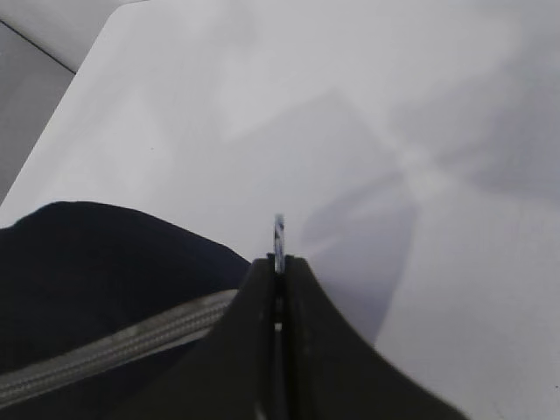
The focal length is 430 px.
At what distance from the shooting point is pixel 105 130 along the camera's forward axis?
576 mm

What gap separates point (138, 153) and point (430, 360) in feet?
1.288

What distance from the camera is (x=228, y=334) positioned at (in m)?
0.079

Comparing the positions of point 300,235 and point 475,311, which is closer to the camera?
point 475,311

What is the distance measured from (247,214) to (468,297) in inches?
7.77

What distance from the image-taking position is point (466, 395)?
25.6 cm

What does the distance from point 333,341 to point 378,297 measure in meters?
0.239

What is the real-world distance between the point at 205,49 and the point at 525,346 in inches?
17.85

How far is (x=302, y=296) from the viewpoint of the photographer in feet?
0.306

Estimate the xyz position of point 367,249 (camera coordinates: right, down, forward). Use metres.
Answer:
(0.064, 0.042, 0.322)

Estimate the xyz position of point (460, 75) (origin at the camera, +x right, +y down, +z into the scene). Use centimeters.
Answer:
(14.0, -9.3, 34.0)

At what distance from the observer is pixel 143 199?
1.571ft

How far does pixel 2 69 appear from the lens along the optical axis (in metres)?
0.986

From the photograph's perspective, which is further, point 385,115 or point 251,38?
point 251,38

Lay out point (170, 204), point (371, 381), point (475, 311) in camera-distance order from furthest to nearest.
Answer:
point (170, 204) > point (475, 311) > point (371, 381)

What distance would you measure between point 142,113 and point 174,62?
7.8 centimetres

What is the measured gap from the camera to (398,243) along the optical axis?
1.022 feet

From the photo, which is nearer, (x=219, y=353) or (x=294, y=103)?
(x=219, y=353)

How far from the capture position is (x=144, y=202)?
475mm

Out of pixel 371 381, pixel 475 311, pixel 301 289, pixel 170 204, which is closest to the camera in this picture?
pixel 371 381

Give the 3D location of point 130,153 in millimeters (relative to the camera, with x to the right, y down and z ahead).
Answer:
(-184, -49, 525)

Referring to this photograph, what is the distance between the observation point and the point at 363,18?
41.7 cm

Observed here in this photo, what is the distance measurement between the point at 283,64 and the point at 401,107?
0.148m
